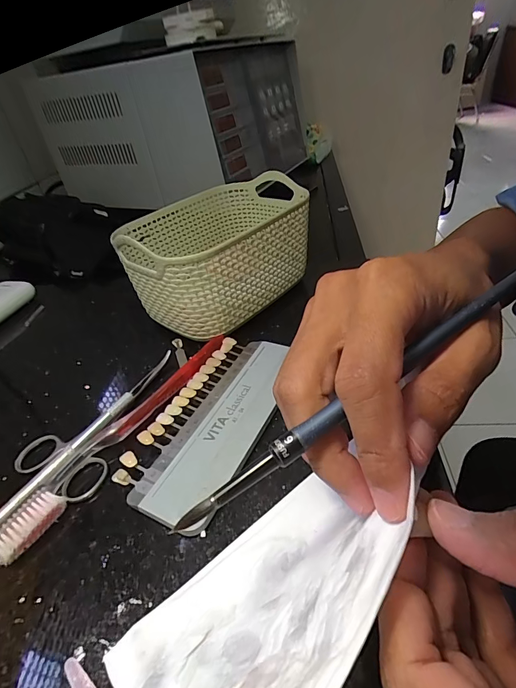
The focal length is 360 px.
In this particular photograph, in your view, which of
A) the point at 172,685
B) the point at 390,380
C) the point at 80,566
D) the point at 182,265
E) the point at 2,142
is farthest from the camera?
the point at 2,142

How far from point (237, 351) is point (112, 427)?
10.7 cm

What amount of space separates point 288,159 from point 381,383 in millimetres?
683

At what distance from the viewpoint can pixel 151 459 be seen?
221mm

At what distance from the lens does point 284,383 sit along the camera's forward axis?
13.8 cm

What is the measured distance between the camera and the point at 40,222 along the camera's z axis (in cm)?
47.7

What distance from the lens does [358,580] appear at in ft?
0.369

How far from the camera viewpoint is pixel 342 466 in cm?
13.1

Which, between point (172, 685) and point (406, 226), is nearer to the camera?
point (172, 685)

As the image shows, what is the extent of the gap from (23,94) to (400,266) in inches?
29.16

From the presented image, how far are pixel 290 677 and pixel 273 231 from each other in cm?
26.5

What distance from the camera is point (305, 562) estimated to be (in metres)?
0.157

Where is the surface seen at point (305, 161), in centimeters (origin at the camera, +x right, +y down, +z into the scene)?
(9.7, -37.4, 74.8)

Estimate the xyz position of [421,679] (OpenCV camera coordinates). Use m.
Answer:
(0.040, 0.082, 0.089)

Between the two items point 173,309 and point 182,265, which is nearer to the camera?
point 182,265

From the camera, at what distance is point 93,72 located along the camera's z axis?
528mm

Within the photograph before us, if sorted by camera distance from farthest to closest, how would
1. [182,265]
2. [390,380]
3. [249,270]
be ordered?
[249,270]
[182,265]
[390,380]

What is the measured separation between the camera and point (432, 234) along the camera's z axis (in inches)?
45.77

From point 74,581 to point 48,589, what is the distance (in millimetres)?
12

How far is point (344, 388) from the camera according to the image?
0.118 meters

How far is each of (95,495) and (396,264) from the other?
20.1cm

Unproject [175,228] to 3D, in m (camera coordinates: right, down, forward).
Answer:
(-0.081, -0.114, 0.359)

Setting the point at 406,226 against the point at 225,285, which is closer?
the point at 225,285
